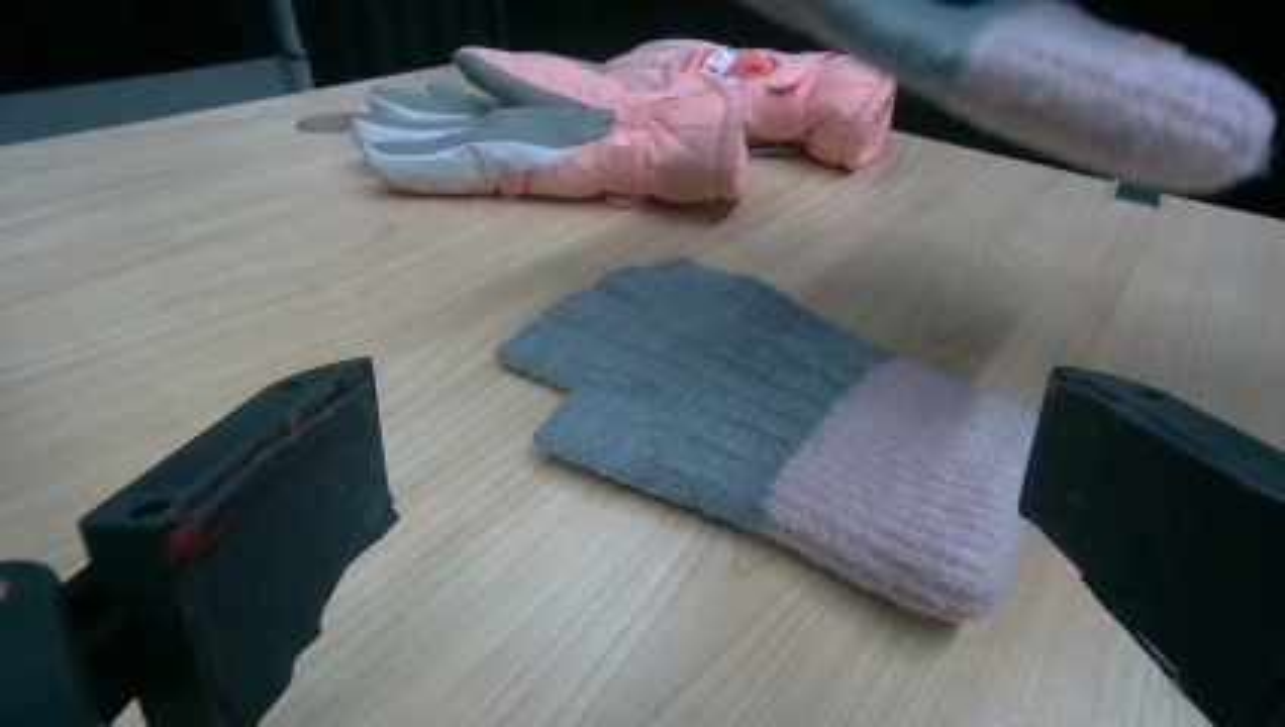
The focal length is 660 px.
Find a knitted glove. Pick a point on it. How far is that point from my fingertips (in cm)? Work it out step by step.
Where the fingertips would meet: pixel (698, 407), depth ≈ 11.4 cm
Knitted glove: pixel (744, 413), depth ≈ 18.4 cm
Forward = object depth - fingertip depth = 18.4 - 11.4 = 7.0 cm
Right of the fingertips ≈ 1.9 cm
Down from the fingertips ≈ 0.6 cm
Straight-line distance = sqrt(forward^2 + right^2 + down^2) = sqrt(7.0^2 + 1.9^2 + 0.6^2) = 7.3 cm
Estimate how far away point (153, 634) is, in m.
0.059
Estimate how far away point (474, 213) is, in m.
0.316
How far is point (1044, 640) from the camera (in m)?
0.143
